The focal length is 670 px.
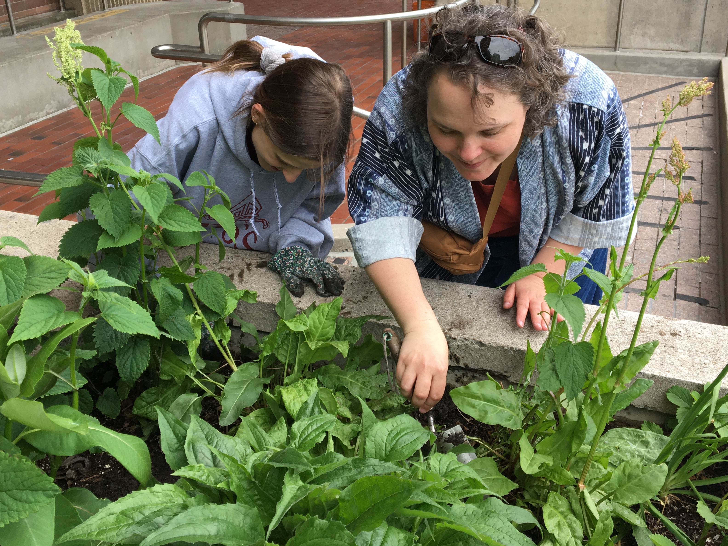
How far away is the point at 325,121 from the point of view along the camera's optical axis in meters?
2.08

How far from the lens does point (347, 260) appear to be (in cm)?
423

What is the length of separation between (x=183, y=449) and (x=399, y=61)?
20.1 feet

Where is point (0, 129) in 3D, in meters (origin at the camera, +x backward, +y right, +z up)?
(-5.73, -3.09, 1.22)

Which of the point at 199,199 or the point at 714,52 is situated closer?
the point at 199,199

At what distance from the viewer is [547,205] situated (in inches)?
74.7

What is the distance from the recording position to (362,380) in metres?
1.67

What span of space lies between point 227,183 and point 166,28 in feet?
19.6

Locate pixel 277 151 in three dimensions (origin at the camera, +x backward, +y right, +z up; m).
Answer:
(-2.16, -0.28, 0.39)

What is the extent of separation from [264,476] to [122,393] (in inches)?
27.0

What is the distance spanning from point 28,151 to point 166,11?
2946 mm

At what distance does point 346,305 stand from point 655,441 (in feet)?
2.82

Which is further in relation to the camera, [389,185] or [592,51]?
[592,51]

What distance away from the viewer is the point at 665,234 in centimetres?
112

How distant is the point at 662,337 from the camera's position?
1.75m

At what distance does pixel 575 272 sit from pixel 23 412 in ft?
5.12

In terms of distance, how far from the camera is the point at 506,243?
2.22m

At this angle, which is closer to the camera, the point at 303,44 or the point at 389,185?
the point at 389,185

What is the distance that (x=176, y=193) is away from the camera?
88.2 inches

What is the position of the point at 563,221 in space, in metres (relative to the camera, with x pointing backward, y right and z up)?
(-1.98, 0.59, 0.15)

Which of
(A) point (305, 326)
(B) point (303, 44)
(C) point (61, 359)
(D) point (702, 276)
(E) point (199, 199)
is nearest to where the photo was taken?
(C) point (61, 359)

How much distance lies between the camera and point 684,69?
6804 mm

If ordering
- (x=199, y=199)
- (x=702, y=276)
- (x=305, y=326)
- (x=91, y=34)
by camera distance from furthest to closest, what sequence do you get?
(x=91, y=34), (x=702, y=276), (x=199, y=199), (x=305, y=326)
